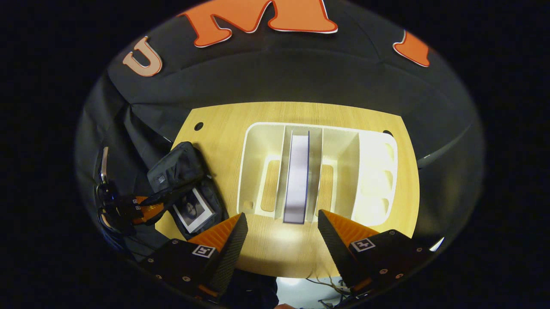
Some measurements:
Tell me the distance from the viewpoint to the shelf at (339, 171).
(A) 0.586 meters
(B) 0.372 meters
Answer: B
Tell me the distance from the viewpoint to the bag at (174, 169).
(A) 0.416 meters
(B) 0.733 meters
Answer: A
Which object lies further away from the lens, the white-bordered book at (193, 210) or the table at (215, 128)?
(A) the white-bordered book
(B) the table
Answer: B
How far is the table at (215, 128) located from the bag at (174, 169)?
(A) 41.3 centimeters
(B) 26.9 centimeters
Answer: B
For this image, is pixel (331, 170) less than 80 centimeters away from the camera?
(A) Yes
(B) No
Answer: A
